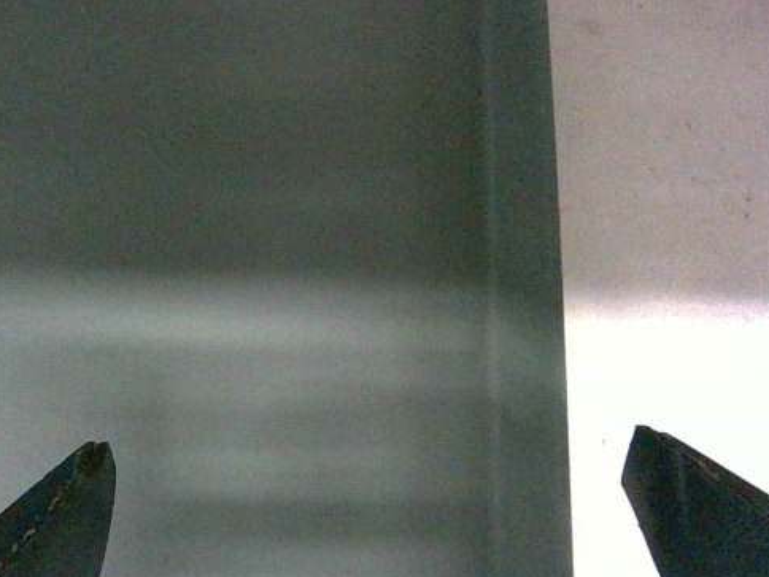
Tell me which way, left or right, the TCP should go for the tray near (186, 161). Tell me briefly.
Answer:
Left for the tray near (186, 161).
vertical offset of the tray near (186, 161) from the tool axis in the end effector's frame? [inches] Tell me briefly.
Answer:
About 1.2 inches up.
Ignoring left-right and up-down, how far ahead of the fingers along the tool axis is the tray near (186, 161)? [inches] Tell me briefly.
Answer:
About 2.4 inches, forward only.
